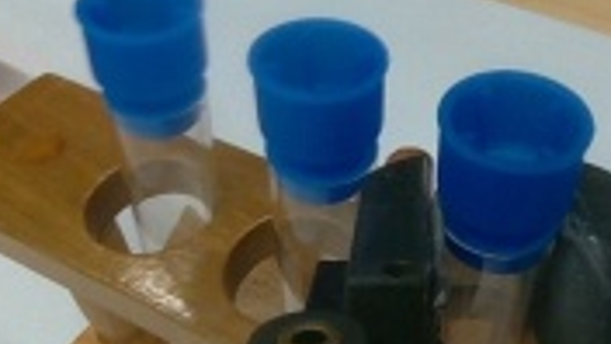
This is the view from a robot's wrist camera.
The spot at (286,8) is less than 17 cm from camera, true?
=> No.
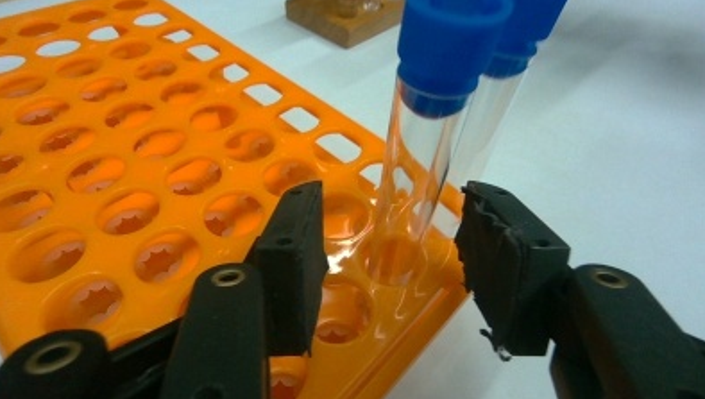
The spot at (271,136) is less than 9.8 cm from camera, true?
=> No.
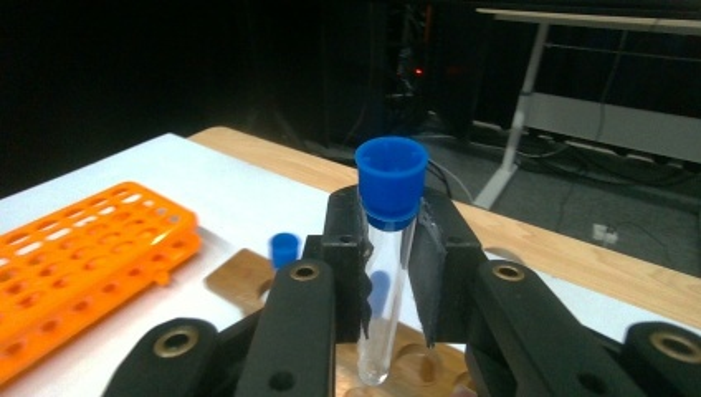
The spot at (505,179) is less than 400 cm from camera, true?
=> Yes.
